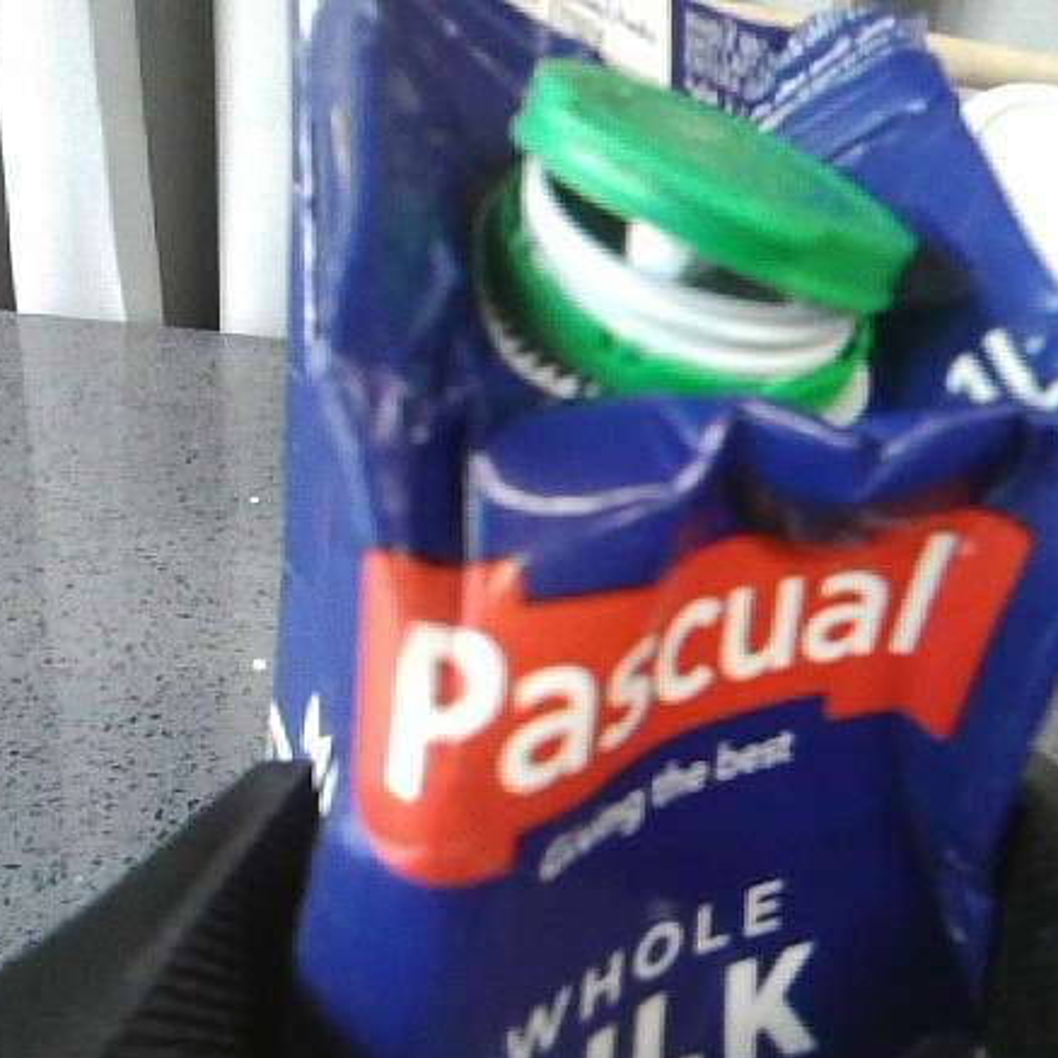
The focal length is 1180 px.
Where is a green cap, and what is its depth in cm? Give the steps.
Position in the image: (646, 150)
Endpoints: (531, 95), (897, 274)
Size in pixels = sqrt((897 - 531)^2 + (274 - 95)^2) = 407 px
Physical size: about 2.8 cm
Depth = focal length * physical size / size in pixels = 1180 * 2.8 / 407 = 8.1 cm
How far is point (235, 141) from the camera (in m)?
0.481
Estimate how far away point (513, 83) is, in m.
0.091
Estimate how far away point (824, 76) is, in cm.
11.0
